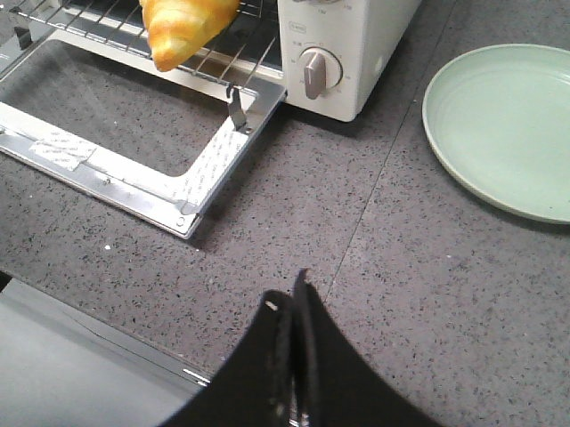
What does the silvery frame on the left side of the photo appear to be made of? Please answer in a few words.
Shiny metal
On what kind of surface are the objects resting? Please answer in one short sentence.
The objects are resting on a grey speckled countertop.
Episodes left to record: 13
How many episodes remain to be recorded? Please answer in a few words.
13 episodes
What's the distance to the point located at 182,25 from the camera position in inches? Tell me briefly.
Estimated at 13.3 in.
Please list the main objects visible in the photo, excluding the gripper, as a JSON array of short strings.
["pale green plate", "white appliance with a knob and an open door", "wire rack", "yellow-orange item"]
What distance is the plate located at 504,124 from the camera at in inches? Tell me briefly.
It's about 15.7 in away.
